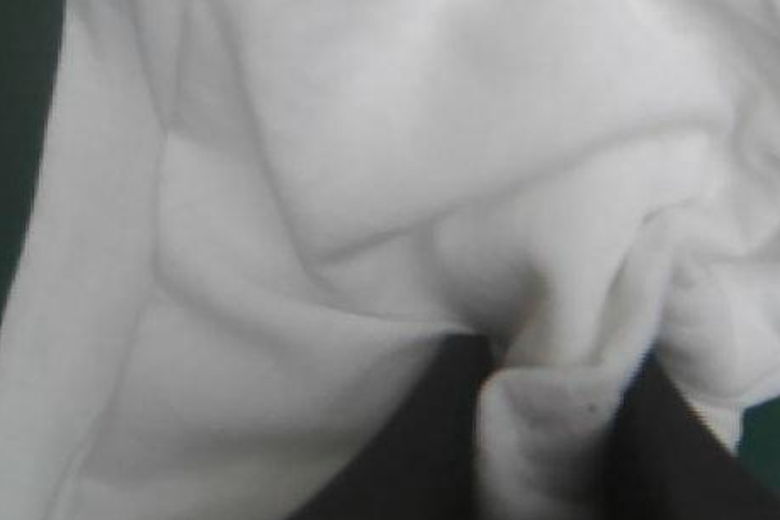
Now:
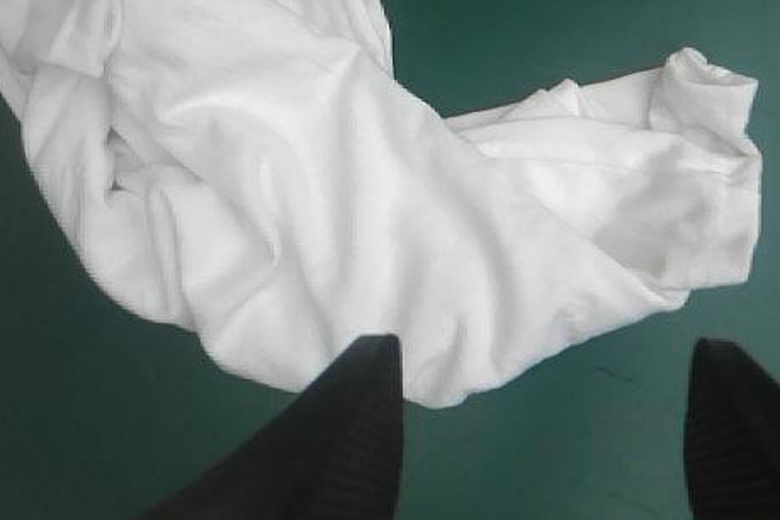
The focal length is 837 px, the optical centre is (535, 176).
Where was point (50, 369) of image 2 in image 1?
out of view
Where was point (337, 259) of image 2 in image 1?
out of view
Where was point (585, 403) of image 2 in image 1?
out of view
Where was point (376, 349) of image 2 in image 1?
on the gripper
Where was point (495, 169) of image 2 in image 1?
out of view
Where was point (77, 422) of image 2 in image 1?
out of view
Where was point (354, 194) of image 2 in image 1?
out of view
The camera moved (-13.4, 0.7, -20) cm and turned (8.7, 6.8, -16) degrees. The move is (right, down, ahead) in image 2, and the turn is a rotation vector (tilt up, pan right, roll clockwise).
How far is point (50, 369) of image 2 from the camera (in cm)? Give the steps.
Same point in image 1: out of view, so can't triangulate
Depth ~ 32.8 cm
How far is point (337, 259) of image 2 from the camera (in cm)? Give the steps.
Same point in image 1: out of view, so can't triangulate
Depth ~ 32.5 cm
